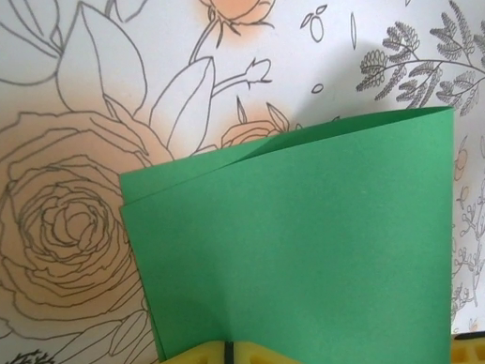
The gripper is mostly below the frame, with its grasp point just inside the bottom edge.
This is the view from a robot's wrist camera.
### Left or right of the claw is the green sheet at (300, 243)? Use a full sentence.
For alignment with the green sheet at (300, 243), the direction of travel is right.

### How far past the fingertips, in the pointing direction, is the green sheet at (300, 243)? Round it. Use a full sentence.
The along-axis distance from the fingertips to the green sheet at (300, 243) works out to 1 centimetre.

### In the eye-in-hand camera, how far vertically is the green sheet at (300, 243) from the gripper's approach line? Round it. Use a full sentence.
In the tool frame, the up-or-down offset from the tool line to the green sheet at (300, 243) is 3 centimetres up.

